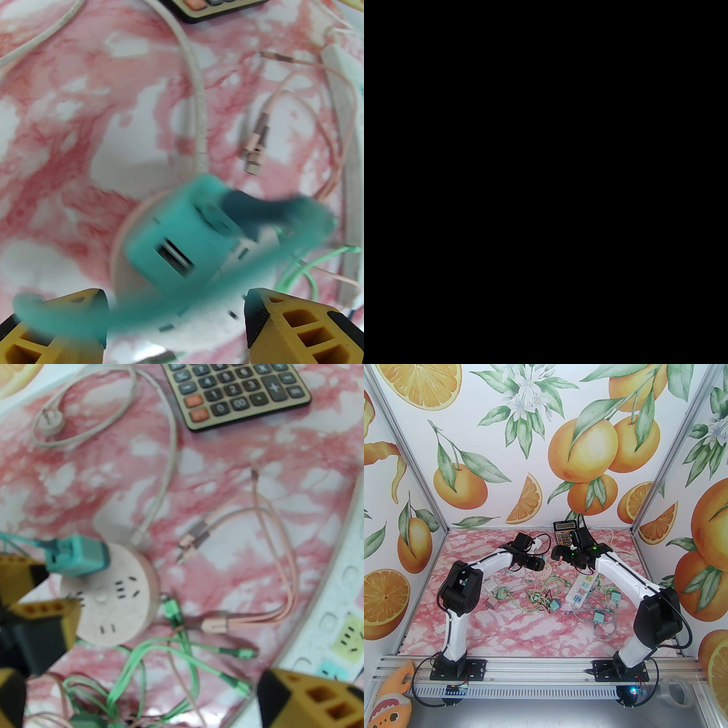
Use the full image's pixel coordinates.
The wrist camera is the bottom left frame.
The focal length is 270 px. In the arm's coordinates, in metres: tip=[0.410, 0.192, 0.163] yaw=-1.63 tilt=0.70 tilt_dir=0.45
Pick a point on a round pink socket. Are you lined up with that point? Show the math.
Round pink socket: pixel (113, 603)
Going straight down, the gripper lands at: (211, 634)
Gap right in the picture ~ -0.086 m
Gap up in the picture ~ 0.030 m
Picture right, in the arm's axes = (cos(yaw), sin(yaw)) = (cos(-1.63), sin(-1.63)) = (-0.059, -0.998)
Picture up, in the arm's axes = (-sin(yaw), cos(yaw)) = (0.998, -0.059)
Move = gap right * picture right + gap up * picture up = -0.086 * (-0.059, -0.998) + 0.030 * (0.998, -0.059) = (0.035, 0.084) m
Target = tip + move = (0.410, 0.192) + (0.035, 0.084) = (0.445, 0.276) m
Length of the move = sqrt(0.035**2 + 0.084**2) = 0.091 m
Lined up (within 0.02 m)? 0.091 >= 0.02, so no
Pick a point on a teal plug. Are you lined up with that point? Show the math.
Teal plug: pixel (77, 556)
Going straight down, the gripper lands at: (211, 634)
Gap right in the picture ~ -0.091 m
Gap up in the picture ~ 0.067 m
Picture right, in the arm's axes = (cos(yaw), sin(yaw)) = (cos(-1.63), sin(-1.63)) = (-0.059, -0.998)
Picture up, in the arm's axes = (-sin(yaw), cos(yaw)) = (0.998, -0.059)
Move = gap right * picture right + gap up * picture up = -0.091 * (-0.059, -0.998) + 0.067 * (0.998, -0.059) = (0.072, 0.087) m
Target = tip + move = (0.410, 0.192) + (0.072, 0.087) = (0.482, 0.279) m
Length of the move = sqrt(0.072**2 + 0.087**2) = 0.113 m
Lined up (within 0.02 m)? 0.113 >= 0.02, so no
